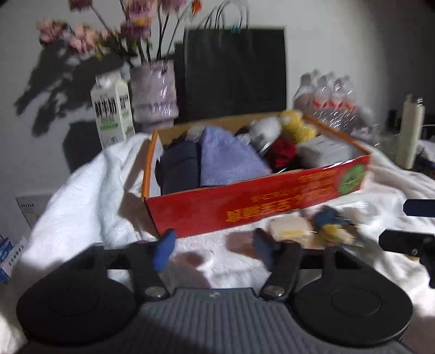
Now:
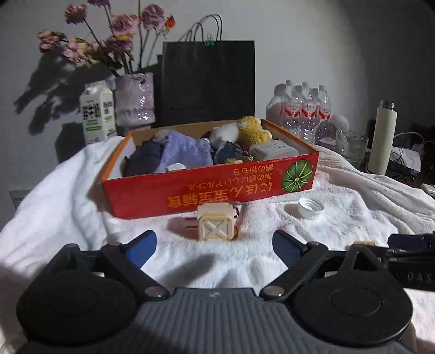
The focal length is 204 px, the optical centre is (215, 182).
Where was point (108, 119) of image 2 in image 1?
[125, 116]
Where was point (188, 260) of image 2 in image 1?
hidden
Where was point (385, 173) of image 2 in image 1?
[413, 168]
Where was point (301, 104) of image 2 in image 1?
[329, 95]
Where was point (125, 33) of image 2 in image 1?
[143, 18]
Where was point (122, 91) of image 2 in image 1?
[140, 83]
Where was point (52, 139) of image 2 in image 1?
[59, 139]
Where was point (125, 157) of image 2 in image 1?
[156, 161]
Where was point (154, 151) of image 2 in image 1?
[192, 153]
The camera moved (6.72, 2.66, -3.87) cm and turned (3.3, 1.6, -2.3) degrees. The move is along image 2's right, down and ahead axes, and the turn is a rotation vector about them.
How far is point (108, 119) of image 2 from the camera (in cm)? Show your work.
In image 1: (125, 116)
Lens distortion: too large to triangulate
Depth ≈ 46.5 cm
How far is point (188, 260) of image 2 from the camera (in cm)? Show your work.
In image 1: hidden, so can't triangulate
Depth ≈ 19.0 cm
